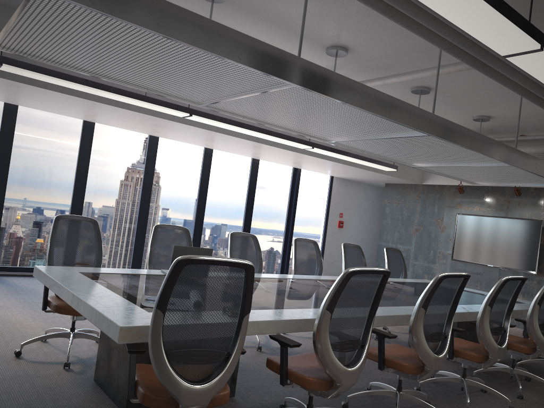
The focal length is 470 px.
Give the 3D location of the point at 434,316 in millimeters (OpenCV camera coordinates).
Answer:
(1215, 842, 3516)

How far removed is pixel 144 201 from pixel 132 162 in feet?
2.37

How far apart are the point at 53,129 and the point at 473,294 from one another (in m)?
6.61

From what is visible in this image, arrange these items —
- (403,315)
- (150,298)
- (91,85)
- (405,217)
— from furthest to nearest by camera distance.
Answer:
(405,217) → (91,85) → (403,315) → (150,298)

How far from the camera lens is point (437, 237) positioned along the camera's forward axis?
987 cm

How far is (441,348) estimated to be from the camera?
3485 mm

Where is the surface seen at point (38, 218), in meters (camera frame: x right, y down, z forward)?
(-3.66, 0.22, 7.39)

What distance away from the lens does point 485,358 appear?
4021mm

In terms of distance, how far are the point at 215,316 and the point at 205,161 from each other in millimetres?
7028

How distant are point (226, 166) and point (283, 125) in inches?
192

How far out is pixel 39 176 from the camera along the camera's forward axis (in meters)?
7.36

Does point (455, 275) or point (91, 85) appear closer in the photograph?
point (455, 275)

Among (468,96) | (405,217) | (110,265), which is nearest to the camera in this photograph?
(468,96)

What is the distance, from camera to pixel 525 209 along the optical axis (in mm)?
8557

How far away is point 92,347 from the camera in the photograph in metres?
4.27

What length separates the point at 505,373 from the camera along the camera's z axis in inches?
205

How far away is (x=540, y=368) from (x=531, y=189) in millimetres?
3912

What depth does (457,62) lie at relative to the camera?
4812 millimetres

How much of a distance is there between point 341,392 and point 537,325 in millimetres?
2677

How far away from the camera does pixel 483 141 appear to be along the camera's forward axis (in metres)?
4.77

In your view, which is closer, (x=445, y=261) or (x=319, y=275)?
(x=319, y=275)

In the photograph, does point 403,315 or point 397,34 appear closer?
point 403,315

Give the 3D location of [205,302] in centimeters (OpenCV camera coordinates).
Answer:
(-33, 48, 230)
